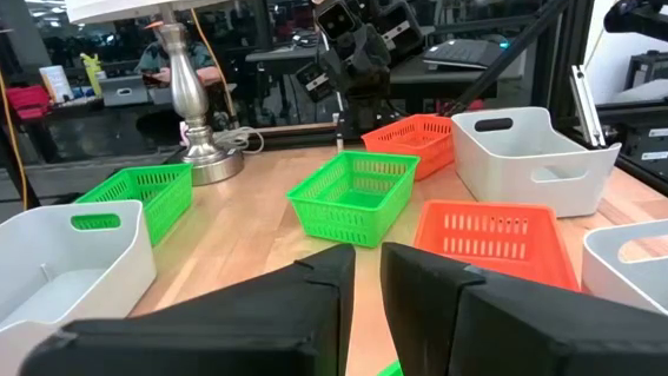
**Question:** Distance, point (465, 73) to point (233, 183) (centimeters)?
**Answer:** Approximately 60.8 centimetres.

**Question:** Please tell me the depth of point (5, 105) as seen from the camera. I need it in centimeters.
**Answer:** Approximately 191.3 centimetres.

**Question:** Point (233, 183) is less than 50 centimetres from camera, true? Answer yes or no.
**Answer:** No.

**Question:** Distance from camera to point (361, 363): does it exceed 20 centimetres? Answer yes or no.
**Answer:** Yes.

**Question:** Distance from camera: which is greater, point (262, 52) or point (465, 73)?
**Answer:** Point (262, 52).

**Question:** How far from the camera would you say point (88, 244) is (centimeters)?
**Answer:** Approximately 42.7 centimetres.

